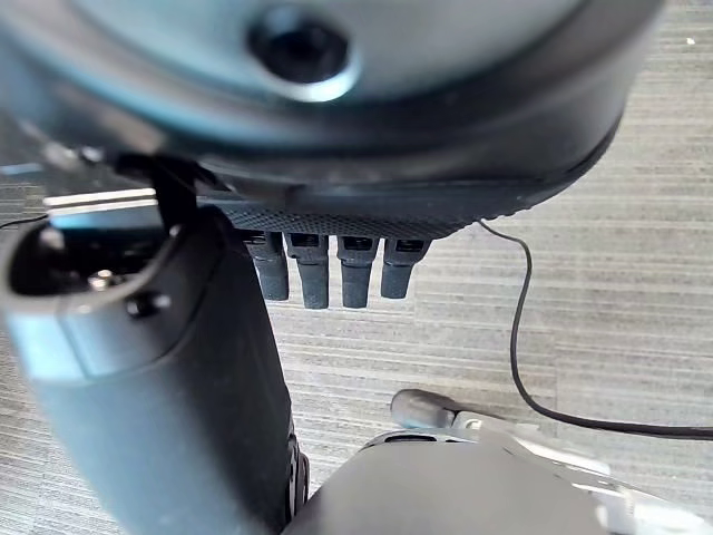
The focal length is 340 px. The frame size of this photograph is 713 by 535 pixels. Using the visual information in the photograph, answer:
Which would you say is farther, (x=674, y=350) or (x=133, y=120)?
(x=674, y=350)

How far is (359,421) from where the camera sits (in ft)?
2.051

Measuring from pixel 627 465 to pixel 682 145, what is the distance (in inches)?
21.51

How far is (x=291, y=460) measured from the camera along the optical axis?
69 mm

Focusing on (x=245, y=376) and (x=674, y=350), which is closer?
(x=245, y=376)

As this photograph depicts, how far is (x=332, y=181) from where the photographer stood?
6.0 centimetres

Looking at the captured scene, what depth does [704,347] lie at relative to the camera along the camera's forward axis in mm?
526

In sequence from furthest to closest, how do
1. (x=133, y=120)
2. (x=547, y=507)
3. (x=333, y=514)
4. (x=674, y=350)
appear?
1. (x=674, y=350)
2. (x=547, y=507)
3. (x=333, y=514)
4. (x=133, y=120)

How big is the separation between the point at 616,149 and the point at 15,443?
1.465m

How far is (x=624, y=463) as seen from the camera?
535 mm

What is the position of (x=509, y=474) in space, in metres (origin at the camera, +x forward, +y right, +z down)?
(0.126, 0.058, 0.073)

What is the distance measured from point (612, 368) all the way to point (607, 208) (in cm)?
27.2

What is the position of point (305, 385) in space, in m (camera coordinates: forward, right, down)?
(0.660, -0.098, 0.208)

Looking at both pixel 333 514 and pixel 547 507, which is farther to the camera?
pixel 547 507

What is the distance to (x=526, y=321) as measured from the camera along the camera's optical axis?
0.588 meters

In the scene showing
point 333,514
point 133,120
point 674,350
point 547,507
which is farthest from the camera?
point 674,350

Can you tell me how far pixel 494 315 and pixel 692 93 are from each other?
53.0cm

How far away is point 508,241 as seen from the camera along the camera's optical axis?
612 mm

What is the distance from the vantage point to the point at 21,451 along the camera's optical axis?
797 millimetres

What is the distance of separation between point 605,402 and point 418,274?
36.8 centimetres

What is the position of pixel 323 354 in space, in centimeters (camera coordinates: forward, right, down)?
(65.9, -6.3, 14.9)

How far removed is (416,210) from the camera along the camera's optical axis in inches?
2.80

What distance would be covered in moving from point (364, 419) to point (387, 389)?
7.0cm
